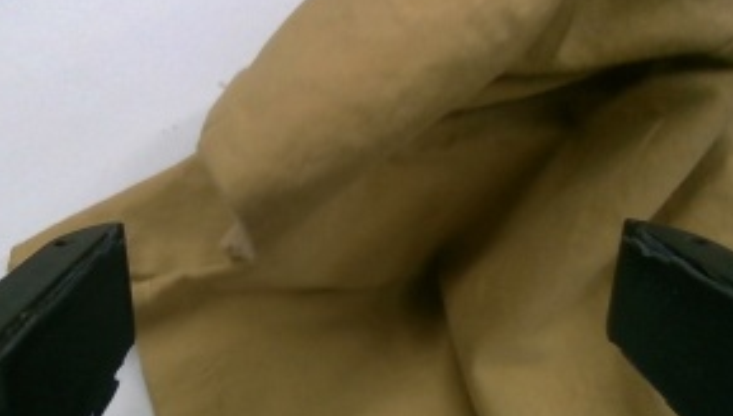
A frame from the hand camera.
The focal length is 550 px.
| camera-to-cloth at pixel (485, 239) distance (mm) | 202 |
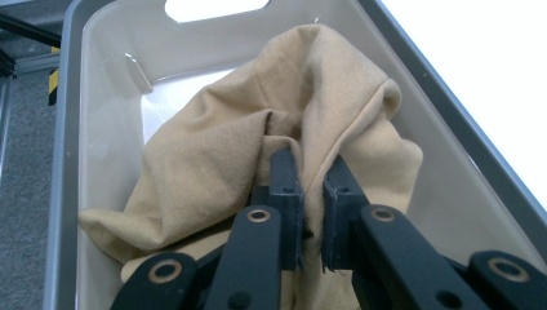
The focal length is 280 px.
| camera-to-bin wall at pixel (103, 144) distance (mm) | 159 |
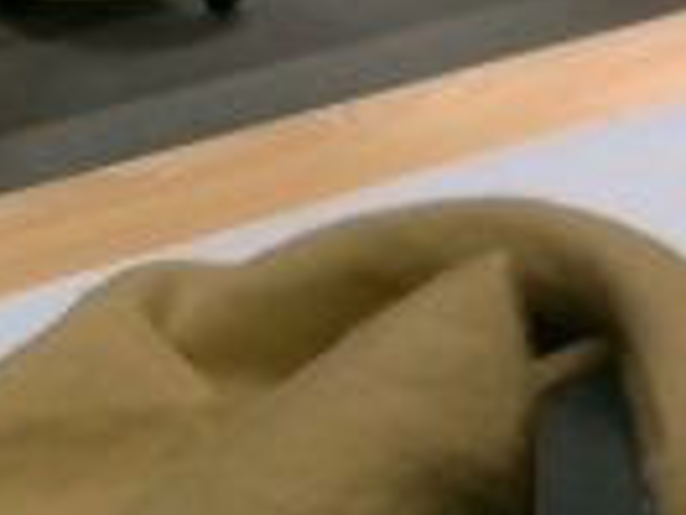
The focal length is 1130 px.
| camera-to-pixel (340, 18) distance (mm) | 1835 |
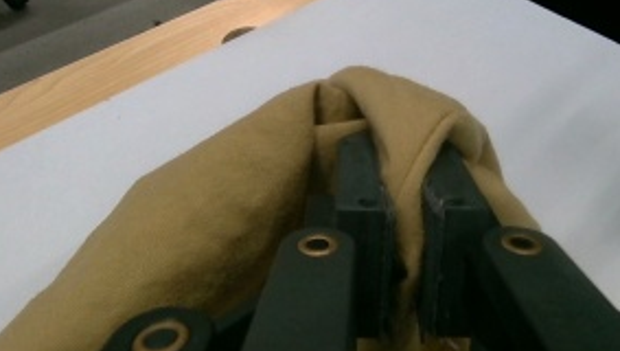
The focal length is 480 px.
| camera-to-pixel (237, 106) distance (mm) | 392 |
